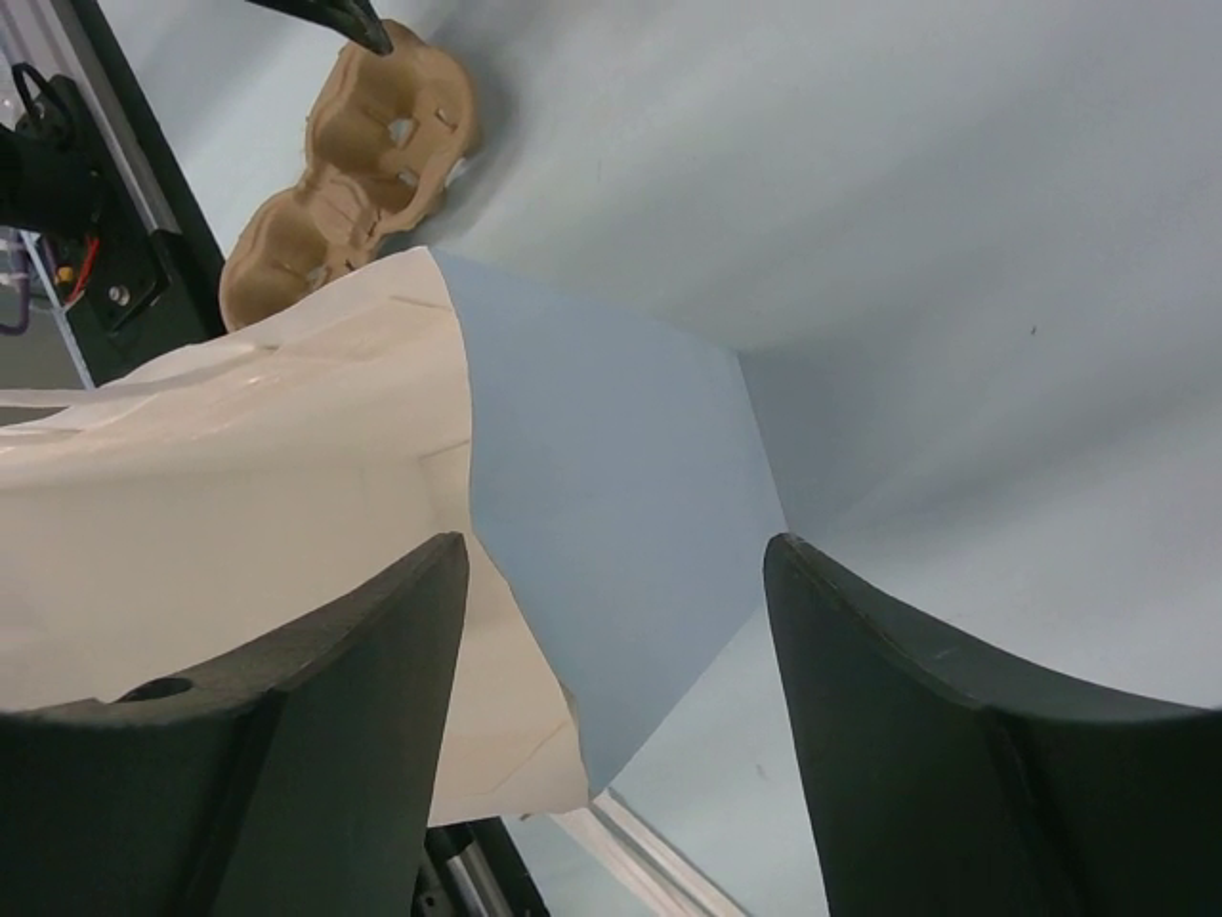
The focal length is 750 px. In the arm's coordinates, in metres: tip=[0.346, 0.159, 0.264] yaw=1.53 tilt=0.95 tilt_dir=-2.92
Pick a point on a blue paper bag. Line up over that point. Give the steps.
Blue paper bag: at (590, 497)
Going straight down, the gripper lands at: (780, 503)
Error right in the picture ≈ -0.016 m
Error up in the picture ≈ 0.008 m
Picture right, in the arm's axes = (cos(yaw), sin(yaw)) = (cos(1.53), sin(1.53)) = (0.041, 0.999)
Picture up, in the arm's axes = (-sin(yaw), cos(yaw)) = (-0.999, 0.041)
Move = error right × picture right + error up × picture up = -0.016 × (0.041, 0.999) + 0.008 × (-0.999, 0.041) = (-0.009, -0.016) m
Goal = tip + move = (0.346, 0.159) + (-0.009, -0.016) = (0.337, 0.143) m
Distance to move = √((-0.009)² + (-0.016)²) = 0.018 m
Lined up before moving (within 0.02 m)? 0.018 < 0.02, so yes
